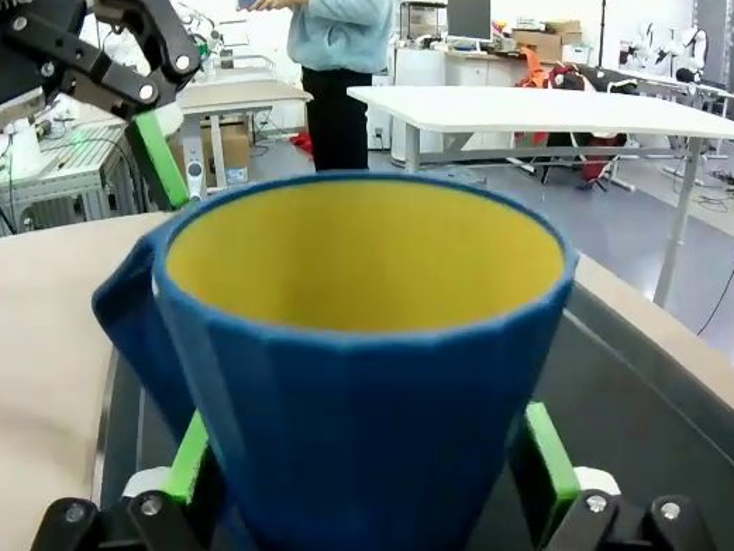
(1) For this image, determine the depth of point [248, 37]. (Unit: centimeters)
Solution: Depth: 327 centimeters.
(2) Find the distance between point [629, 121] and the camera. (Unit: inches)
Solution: Maybe 41 inches.
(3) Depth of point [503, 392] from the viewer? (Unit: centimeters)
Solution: I'd say 8 centimeters.
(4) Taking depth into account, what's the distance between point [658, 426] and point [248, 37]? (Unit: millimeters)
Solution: About 3664 millimeters, straight-line.
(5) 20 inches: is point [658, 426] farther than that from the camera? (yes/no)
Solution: no
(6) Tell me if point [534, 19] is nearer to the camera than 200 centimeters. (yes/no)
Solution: no
